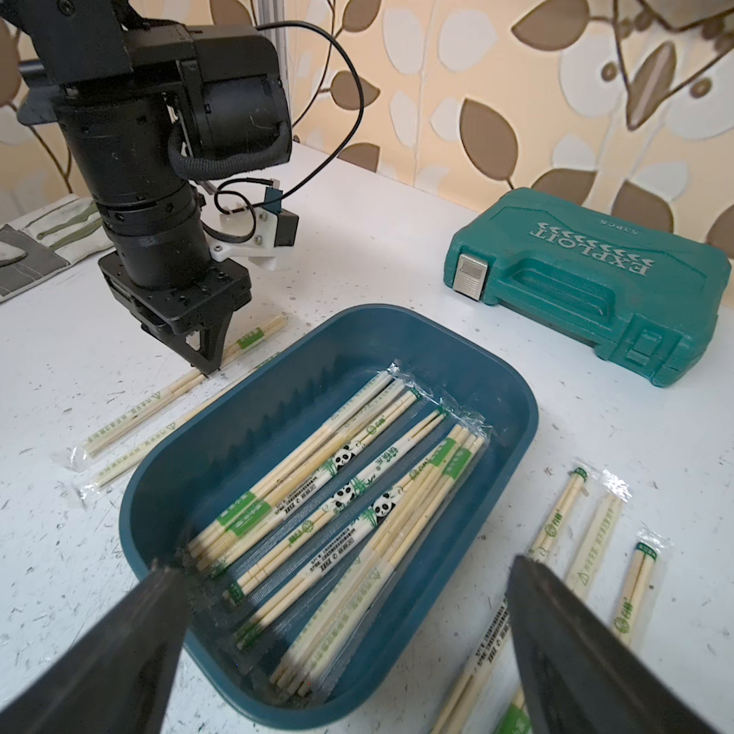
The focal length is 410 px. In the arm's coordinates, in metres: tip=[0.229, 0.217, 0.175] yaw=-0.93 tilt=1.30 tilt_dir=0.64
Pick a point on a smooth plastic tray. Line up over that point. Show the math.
Smooth plastic tray: at (463, 362)
Spot straight below the gripper: (336, 704)
Offset right in the picture ≈ 0.096 m
Offset up in the picture ≈ 0.203 m
Picture right, in the arm's axes = (cos(yaw), sin(yaw)) = (cos(-0.93), sin(-0.93)) = (0.598, -0.802)
Picture up, in the arm's axes = (-sin(yaw), cos(yaw)) = (0.802, 0.598)
Move = offset right * picture right + offset up * picture up = 0.096 * (0.598, -0.802) + 0.203 * (0.802, 0.598) = (0.220, 0.044) m
New position = tip + move = (0.229, 0.217) + (0.220, 0.044) = (0.449, 0.261) m
Length of the move = sqrt(0.220^2 + 0.044^2) = 0.224 m
Lined up to begin with (within 0.02 m)? 0.224 >= 0.02, so no
